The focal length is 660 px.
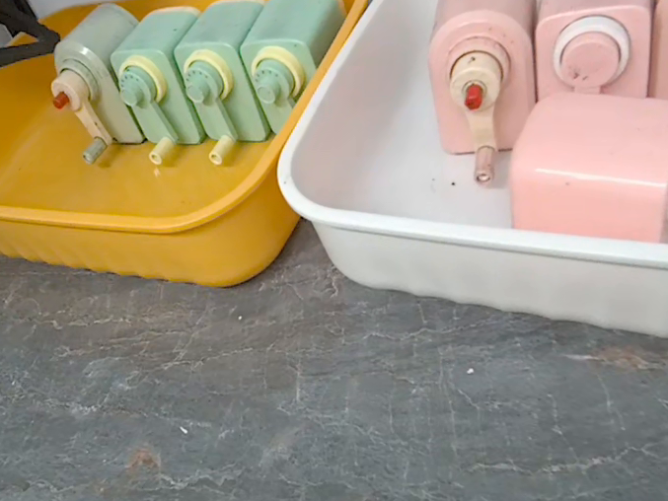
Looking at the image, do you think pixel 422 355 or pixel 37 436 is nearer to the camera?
pixel 422 355

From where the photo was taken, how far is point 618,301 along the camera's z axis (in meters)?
0.287

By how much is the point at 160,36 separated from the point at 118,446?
27.5 centimetres

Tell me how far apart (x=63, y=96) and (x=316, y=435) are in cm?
32.5

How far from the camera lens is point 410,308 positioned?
0.359 meters

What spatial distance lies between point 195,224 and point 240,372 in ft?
0.263

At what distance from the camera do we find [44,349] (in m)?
0.413

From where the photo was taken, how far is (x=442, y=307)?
353mm

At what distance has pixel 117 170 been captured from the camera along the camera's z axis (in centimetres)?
52.5

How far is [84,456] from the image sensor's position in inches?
13.73

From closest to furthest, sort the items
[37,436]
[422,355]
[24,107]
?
[422,355] < [37,436] < [24,107]

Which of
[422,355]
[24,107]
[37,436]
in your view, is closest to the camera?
[422,355]

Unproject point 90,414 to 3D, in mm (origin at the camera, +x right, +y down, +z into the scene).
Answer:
(-143, 89, 368)

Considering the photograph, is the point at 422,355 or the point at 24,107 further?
the point at 24,107

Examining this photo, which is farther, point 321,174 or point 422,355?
point 321,174

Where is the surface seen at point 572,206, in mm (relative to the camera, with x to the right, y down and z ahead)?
(98, -16, 287)

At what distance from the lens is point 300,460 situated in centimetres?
31.5

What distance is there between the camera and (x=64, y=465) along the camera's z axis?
0.348 m

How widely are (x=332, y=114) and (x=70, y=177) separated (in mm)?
267

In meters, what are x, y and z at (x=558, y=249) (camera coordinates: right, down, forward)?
(0.085, 0.000, 0.265)

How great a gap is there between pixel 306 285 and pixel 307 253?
0.98 inches

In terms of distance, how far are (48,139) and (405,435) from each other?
44.2 cm

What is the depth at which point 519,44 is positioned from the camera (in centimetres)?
36.2
